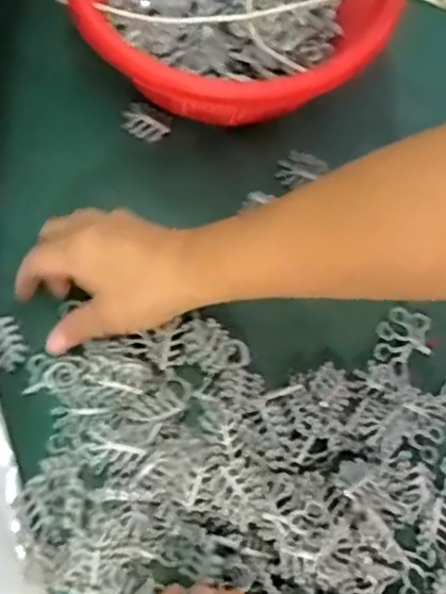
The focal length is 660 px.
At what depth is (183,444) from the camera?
0.403m

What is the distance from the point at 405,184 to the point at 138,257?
15.0cm

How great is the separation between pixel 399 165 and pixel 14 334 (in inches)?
10.26

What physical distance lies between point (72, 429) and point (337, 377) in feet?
0.565

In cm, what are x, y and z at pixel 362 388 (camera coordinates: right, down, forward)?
(9.0, 5.9, 43.8)

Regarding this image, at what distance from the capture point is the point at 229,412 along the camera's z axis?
407 millimetres

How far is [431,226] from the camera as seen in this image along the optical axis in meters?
0.290

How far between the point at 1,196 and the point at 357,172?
265 mm

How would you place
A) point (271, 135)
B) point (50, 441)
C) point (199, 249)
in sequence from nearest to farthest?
point (199, 249)
point (50, 441)
point (271, 135)

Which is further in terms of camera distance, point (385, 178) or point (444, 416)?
point (444, 416)

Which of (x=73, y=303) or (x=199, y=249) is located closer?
(x=199, y=249)

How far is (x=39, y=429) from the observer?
16.11 inches

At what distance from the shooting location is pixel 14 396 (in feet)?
1.359

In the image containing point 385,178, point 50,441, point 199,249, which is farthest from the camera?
point 50,441

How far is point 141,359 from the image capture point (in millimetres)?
416

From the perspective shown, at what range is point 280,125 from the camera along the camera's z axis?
1.604ft

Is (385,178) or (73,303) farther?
(73,303)

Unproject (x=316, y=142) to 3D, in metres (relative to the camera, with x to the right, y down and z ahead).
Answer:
(0.069, -0.115, 0.494)

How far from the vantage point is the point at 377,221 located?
30.2 centimetres

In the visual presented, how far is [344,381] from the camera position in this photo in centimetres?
43.7

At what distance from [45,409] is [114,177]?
171 mm

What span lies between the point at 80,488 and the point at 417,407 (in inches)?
8.52

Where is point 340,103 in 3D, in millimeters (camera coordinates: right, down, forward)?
(86, -142, 491)
